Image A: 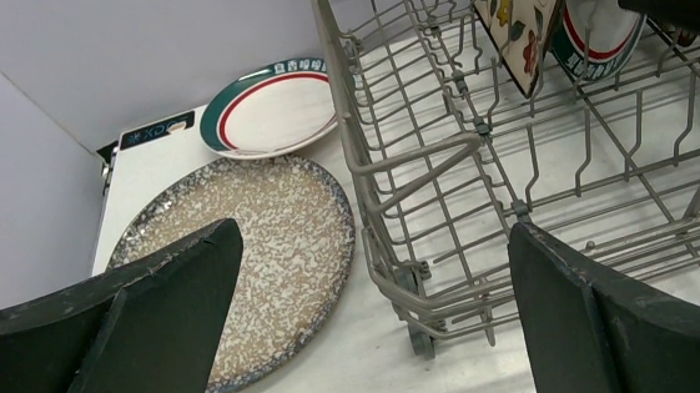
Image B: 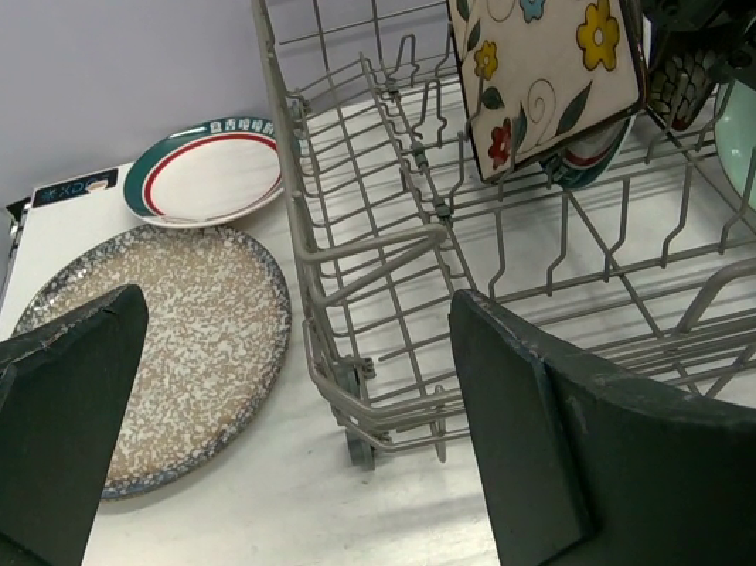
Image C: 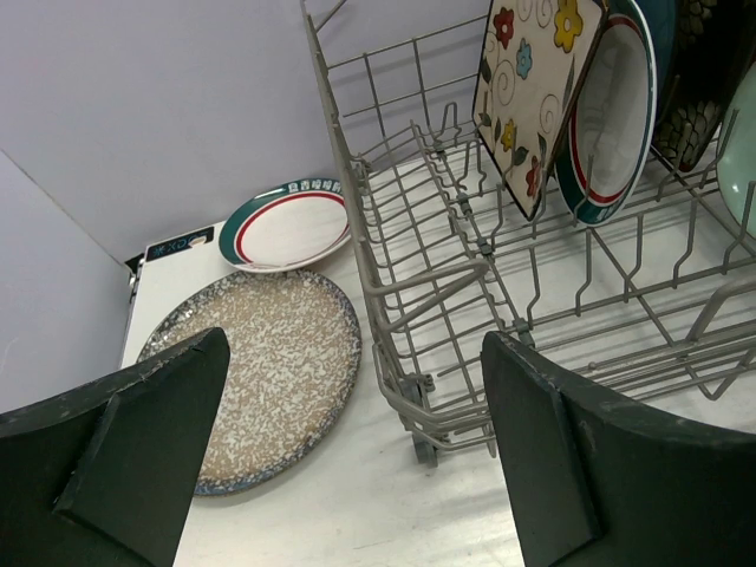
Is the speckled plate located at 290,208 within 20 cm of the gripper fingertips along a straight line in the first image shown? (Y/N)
N
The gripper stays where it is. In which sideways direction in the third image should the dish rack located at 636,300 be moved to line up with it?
Left
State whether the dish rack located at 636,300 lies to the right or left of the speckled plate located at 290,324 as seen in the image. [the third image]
Right
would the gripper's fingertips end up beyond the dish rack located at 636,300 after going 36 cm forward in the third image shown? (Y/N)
Y
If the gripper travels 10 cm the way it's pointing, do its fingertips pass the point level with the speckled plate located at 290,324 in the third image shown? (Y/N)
N
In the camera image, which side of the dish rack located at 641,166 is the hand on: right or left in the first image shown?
Left
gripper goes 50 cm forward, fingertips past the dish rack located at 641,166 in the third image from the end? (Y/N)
Y
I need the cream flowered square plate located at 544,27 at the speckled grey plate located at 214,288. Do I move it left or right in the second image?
Left
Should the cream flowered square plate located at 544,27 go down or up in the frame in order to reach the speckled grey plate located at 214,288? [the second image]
Down
